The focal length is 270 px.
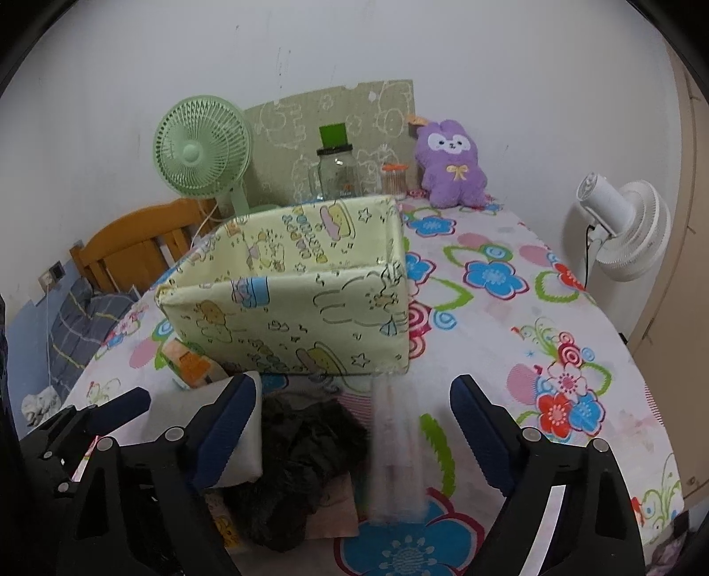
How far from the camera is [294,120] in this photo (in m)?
0.534

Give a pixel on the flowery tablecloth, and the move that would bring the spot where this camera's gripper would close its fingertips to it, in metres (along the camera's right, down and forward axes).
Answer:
[496, 319], offset (0.138, -0.021, 0.108)

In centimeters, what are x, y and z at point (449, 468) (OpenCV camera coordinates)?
(6.1, 10.4, 14.2)

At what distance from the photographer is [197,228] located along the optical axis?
2.255 feet

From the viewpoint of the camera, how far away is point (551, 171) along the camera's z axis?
518 millimetres

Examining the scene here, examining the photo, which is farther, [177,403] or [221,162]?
[221,162]

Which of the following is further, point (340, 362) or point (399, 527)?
point (340, 362)

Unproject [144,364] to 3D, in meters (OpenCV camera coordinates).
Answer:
(-0.258, 0.076, 0.261)

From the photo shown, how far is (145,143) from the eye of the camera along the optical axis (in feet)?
1.771

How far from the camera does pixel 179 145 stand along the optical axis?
14.31 inches

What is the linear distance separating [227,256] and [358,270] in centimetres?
19.2

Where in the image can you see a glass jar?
(339, 175)

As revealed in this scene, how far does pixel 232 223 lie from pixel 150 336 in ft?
0.660

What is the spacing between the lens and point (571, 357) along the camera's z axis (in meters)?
0.181

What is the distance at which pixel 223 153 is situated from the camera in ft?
1.300

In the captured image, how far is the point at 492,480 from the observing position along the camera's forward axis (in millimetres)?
65

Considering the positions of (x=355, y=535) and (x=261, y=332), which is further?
(x=261, y=332)

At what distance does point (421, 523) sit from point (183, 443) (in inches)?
5.36

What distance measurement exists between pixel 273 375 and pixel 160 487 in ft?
0.604
